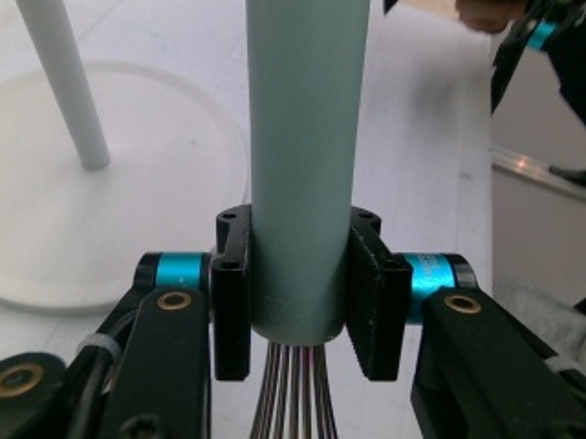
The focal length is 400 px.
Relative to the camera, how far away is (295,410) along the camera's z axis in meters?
0.090

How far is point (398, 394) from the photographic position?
0.763 ft

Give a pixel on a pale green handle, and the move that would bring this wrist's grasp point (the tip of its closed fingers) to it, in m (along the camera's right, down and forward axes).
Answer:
[304, 154], offset (0.003, -0.020, -0.039)

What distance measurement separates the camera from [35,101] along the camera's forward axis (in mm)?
274

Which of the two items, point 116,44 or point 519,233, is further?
point 519,233

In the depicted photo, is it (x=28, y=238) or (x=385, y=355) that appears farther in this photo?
(x=28, y=238)

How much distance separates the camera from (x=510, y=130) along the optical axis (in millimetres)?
1482

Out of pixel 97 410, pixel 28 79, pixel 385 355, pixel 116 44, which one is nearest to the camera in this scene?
pixel 97 410

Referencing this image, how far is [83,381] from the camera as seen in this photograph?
0.187 ft

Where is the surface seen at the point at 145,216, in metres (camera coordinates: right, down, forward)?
(-0.094, -0.002, 0.245)

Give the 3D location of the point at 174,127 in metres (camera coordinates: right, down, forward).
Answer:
(-0.088, -0.069, 0.289)

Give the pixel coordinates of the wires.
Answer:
(290, 405)

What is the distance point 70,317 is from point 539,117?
68.84 inches

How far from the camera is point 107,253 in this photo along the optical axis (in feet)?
0.741

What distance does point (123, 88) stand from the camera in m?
0.299

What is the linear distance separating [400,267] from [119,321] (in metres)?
0.052

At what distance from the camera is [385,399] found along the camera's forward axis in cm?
23.0

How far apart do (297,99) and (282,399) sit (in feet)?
0.212

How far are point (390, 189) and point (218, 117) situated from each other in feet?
0.474
